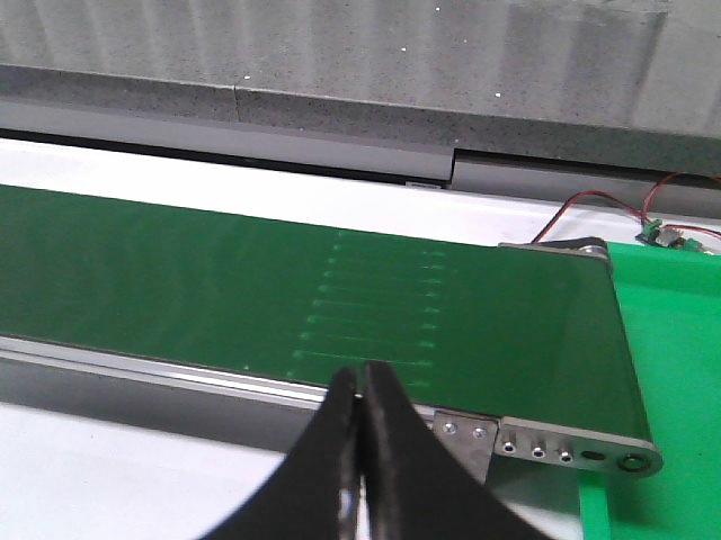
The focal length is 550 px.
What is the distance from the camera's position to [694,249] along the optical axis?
50.2cm

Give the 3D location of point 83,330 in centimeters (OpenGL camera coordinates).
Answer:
(-16.4, -4.4, -33.5)

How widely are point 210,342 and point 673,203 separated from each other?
477 millimetres

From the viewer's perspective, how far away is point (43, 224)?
16.45 inches

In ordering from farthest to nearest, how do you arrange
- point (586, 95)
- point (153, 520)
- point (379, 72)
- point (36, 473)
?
point (379, 72)
point (586, 95)
point (36, 473)
point (153, 520)

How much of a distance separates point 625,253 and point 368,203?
0.243 meters

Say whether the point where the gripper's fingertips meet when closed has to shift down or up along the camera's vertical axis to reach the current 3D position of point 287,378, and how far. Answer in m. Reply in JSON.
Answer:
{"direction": "down", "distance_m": 0.037}

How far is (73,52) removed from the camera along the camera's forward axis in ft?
2.090

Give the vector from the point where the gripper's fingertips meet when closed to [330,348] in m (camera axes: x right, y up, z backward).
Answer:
(-0.019, -0.022, -0.213)

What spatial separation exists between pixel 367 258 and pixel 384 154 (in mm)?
226

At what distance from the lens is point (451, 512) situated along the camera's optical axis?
65mm

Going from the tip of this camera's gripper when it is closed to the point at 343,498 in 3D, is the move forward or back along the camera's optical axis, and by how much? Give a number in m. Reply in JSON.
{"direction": "back", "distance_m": 0.048}

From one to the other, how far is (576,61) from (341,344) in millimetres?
494

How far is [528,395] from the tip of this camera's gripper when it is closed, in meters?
0.213

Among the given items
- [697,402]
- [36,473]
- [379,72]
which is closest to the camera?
[36,473]

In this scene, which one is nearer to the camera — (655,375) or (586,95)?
(655,375)

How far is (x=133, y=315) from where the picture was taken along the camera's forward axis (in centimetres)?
34.5

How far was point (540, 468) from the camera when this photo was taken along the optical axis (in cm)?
34.5

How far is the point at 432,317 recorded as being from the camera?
1.148 feet

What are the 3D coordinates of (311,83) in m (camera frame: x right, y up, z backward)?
(-0.047, 0.179, -0.575)

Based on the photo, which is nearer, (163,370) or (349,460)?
(349,460)

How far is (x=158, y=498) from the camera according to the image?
32.7 centimetres

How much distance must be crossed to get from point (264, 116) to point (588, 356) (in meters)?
0.392

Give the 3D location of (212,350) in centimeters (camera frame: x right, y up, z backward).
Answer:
(-8.5, -5.5, -32.6)

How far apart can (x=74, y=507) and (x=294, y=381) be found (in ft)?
0.483

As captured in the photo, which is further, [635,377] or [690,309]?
[690,309]

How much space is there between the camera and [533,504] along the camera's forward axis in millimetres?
328
